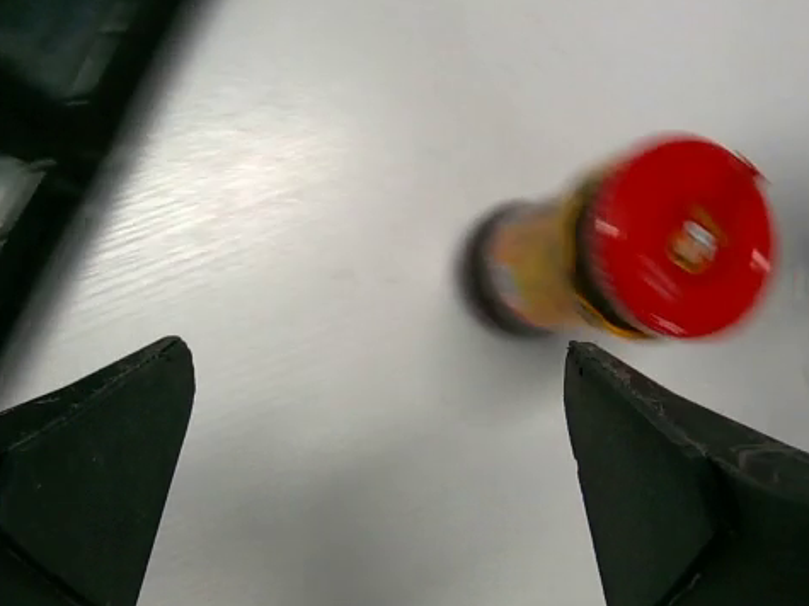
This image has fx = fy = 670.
Measured against the claw, the red-lidded jar located at <656, 247> lies right.
The red-lidded jar located at <656, 247> lies at roughly 0.202 m from the camera.
